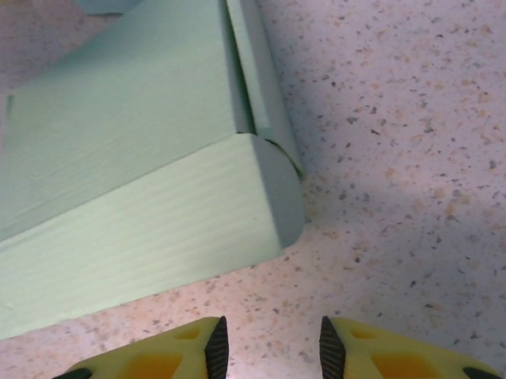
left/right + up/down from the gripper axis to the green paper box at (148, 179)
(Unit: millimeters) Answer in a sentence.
In the tool frame, pointing the fingers straight at the green paper box at (148, 179) calls for a shift of 44 millimeters to the left and 30 millimeters up.

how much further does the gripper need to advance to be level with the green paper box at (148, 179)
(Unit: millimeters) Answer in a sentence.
The remaining forward travel before the fingers are even with the green paper box at (148, 179) is 41 millimeters.

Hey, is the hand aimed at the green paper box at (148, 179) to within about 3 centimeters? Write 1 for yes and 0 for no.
0

